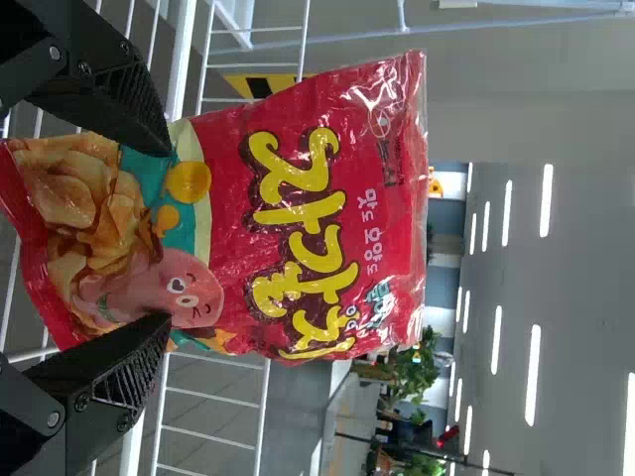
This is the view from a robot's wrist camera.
- how far away is the point at column 559, row 28 from the camera in this shot
- The point at column 559, row 28 appears at a camera distance of 117.5 cm.
- Say the depth of the snack bag at column 299, row 209.
- In camera coordinates, the snack bag at column 299, row 209 has a depth of 18.0 cm.
- Estimate the distance from the camera to the point at column 394, row 291.
- The camera's distance to the point at column 394, row 291 comes out to 20.5 cm.
- distance from camera to the point at column 367, row 77?
- The range from the camera to the point at column 367, row 77 is 18.1 cm.
- Q: distance between the point at column 342, row 75 and the snack bag at column 299, row 209?
- A string stretched from the point at column 342, row 75 to the snack bag at column 299, row 209 would measure 6.5 cm.
- Say which is nearer to the lens: the point at column 342, row 75 or the point at column 254, row 59.
- Depth-wise, of the point at column 342, row 75 and the point at column 254, row 59, the nearer is the point at column 342, row 75.
